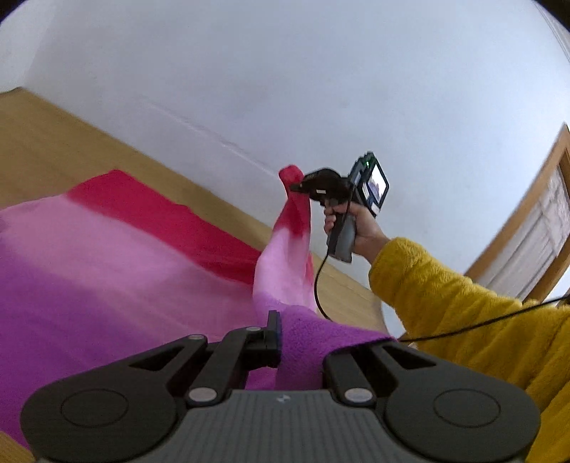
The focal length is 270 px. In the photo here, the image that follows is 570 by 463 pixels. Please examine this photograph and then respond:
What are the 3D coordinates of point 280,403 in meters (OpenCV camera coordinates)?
(-0.001, 0.037, 0.055)

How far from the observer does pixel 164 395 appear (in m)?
0.054

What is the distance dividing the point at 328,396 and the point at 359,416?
1.0 cm

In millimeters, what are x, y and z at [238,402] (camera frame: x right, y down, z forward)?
(-12, 37, 55)

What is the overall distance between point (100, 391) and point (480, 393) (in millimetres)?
100

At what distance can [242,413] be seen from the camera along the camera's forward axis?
0.051 metres

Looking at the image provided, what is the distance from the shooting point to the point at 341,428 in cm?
4.6

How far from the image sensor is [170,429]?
0.142ft

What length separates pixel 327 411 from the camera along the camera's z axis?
0.052 meters

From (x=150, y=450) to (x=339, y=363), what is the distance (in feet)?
0.190

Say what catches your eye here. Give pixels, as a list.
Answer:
- cloth (106, 267)
- woven bamboo mat (53, 142)
- plain white wall (285, 71)
- yellow fuzzy sleeve (463, 313)

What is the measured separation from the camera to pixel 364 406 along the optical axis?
54mm

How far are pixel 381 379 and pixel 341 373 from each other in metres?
0.013

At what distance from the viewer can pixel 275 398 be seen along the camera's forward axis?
0.057 metres

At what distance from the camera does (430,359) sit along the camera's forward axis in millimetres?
71

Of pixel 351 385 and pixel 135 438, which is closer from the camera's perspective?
pixel 135 438
